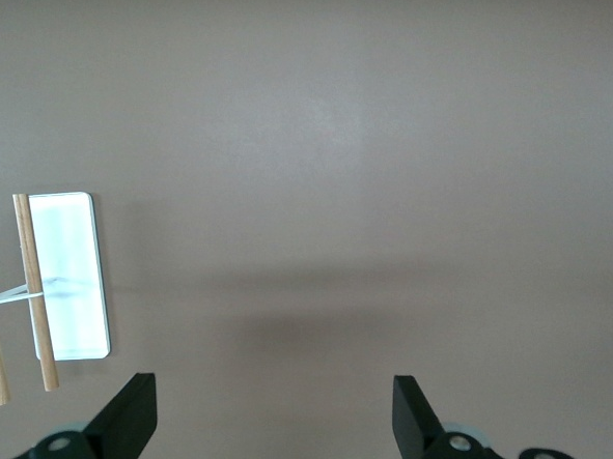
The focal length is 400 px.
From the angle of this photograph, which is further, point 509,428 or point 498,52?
point 509,428

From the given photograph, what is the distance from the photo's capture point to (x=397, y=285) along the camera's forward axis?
0.56 metres

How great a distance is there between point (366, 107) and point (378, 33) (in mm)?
93

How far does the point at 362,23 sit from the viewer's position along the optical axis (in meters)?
0.51

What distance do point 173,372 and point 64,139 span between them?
1.189 feet

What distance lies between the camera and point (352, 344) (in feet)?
1.88

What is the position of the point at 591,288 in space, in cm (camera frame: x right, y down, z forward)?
(39.4, 8.2, 55.4)

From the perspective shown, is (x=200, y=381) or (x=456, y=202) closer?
(x=456, y=202)

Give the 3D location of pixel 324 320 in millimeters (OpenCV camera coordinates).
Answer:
(25, 129, 568)

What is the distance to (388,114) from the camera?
0.53m

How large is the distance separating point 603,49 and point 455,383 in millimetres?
484

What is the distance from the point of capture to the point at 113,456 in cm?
11.6

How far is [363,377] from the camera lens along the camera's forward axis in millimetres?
578

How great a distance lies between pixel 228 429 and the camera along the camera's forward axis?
0.59 meters

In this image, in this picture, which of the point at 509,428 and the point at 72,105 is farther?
the point at 509,428

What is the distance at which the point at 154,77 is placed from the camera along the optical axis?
1.734ft

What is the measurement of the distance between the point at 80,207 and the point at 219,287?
22.0 centimetres

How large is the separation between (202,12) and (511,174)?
458 mm

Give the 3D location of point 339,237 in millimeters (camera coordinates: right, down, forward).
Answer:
(45, 11, 552)

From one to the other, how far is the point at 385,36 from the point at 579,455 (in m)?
0.66

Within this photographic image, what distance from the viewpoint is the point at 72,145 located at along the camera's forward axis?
54.3 cm
